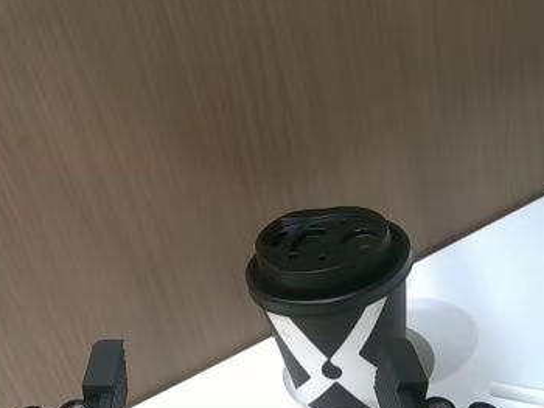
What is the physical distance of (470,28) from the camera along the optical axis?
46.6cm

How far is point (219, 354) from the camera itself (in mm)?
436

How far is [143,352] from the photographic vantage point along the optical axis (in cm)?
40.7

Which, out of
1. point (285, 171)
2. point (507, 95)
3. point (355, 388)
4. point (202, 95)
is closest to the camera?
point (355, 388)

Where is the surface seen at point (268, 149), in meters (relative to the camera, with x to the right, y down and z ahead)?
(-0.003, -0.036, 0.413)

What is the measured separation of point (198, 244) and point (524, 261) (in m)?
0.243

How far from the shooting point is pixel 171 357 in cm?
41.8

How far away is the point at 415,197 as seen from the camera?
1.592 feet

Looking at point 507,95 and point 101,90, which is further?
point 507,95

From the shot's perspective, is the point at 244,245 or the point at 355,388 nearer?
the point at 355,388

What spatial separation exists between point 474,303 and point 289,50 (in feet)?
0.702

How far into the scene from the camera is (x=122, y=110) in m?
0.359

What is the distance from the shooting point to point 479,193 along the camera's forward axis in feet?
1.696

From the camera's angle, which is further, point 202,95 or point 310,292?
point 202,95

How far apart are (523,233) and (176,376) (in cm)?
29.4

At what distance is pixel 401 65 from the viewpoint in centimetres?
44.5

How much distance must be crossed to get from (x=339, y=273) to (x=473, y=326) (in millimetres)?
151

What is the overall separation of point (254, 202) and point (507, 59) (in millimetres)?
236

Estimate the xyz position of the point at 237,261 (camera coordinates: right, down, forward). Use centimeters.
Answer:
(-2.5, 4.0, 42.3)

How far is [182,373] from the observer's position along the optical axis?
426 millimetres

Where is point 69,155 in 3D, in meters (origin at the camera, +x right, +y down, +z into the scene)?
(-0.118, -0.028, 0.351)

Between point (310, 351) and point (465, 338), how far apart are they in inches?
5.08

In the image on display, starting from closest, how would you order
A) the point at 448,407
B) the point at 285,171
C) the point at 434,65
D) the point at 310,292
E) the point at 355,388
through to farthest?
the point at 448,407 → the point at 310,292 → the point at 355,388 → the point at 285,171 → the point at 434,65
